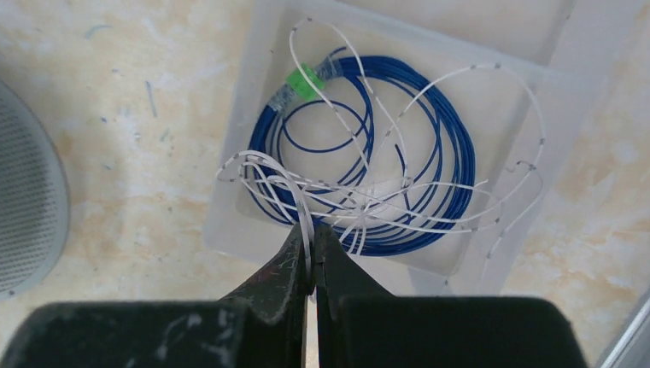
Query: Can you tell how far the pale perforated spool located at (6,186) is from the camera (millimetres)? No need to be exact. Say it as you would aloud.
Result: Two hundred sixty-seven millimetres
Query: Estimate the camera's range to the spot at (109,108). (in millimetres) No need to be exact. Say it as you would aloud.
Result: Two hundred fifty-three millimetres
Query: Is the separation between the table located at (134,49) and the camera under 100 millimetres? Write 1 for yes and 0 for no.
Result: 0
